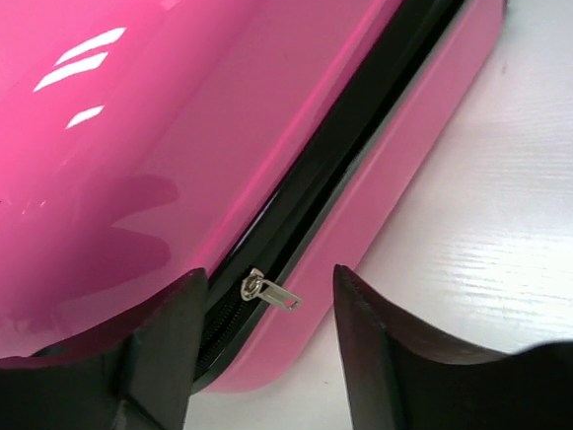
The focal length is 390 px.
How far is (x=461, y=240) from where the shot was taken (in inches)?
10.67

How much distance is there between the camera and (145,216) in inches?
5.78

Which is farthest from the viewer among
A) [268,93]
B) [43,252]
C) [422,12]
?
[422,12]

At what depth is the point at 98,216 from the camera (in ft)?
0.443

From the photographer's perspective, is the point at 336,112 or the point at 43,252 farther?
the point at 336,112

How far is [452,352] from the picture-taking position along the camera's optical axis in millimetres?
69

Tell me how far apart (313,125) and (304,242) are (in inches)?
2.28

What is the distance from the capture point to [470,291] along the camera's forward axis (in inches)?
10.05

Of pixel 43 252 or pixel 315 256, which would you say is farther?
pixel 315 256

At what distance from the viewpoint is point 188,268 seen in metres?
0.170

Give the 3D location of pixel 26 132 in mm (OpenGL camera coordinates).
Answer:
(-87, 28, -129)

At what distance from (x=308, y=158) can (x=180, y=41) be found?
0.256 ft

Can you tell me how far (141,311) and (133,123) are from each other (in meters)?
0.068

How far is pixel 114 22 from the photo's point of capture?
13.3cm

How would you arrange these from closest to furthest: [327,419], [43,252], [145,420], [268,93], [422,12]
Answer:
[145,420], [43,252], [268,93], [422,12], [327,419]

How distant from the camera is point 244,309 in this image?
0.186 meters

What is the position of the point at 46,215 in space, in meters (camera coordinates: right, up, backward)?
(-0.080, 0.000, -0.128)

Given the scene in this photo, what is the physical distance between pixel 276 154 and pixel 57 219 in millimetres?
93

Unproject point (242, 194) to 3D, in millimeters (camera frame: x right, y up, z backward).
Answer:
(-20, 9, -175)

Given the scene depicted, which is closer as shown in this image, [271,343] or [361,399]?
[361,399]

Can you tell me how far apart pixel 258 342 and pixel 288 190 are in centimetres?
9.4

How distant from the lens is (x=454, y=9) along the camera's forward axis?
0.223 meters

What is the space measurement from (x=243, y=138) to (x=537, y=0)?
12.13 inches
